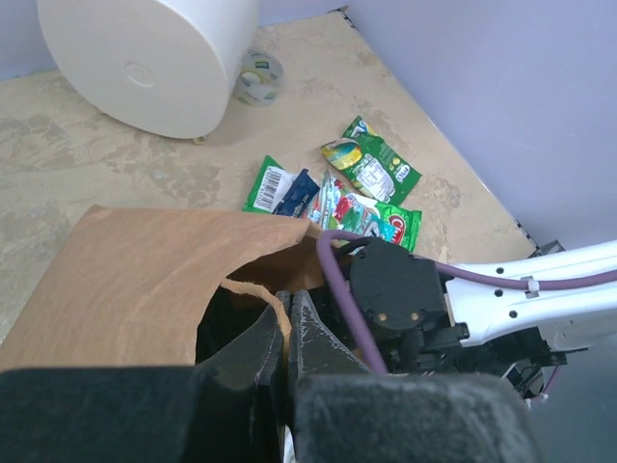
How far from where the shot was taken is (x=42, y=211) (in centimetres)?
49.4

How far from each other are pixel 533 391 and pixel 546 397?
22 mm

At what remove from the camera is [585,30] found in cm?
58.8

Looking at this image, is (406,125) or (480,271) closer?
(480,271)

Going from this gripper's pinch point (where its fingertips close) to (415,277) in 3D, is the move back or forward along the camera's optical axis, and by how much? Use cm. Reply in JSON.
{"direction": "forward", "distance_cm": 8.5}

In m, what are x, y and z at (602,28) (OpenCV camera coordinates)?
(0.445, -0.318, 0.573)

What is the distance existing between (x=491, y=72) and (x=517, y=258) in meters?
0.37

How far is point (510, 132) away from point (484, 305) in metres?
0.60

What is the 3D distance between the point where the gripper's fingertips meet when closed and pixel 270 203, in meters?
0.45

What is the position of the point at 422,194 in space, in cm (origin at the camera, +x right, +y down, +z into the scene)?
(21.2, -7.8, 72.8)

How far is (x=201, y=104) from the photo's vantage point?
504mm

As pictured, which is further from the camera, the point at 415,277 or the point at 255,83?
the point at 255,83

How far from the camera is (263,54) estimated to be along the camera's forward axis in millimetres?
681

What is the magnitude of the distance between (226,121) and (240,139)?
4.3 cm

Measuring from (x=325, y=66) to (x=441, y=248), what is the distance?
44.7 cm

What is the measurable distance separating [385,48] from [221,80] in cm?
56.9

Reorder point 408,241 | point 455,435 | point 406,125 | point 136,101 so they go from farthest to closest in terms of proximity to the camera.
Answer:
1. point 406,125
2. point 408,241
3. point 136,101
4. point 455,435

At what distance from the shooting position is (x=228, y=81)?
0.47 m

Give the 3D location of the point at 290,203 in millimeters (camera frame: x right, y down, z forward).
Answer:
(-34, -48, 565)

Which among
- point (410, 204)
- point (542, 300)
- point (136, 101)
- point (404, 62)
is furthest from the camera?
point (404, 62)

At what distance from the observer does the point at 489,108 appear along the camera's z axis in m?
0.76

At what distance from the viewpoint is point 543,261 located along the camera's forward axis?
0.924 ft

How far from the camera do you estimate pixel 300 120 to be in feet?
2.31

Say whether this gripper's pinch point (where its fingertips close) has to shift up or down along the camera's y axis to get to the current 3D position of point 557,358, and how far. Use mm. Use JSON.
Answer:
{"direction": "down", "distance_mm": 144}

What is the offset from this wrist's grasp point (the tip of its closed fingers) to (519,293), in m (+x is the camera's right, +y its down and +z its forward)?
(0.162, 0.019, 0.131)

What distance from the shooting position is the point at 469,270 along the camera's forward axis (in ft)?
0.97

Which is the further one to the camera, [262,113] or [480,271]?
[262,113]
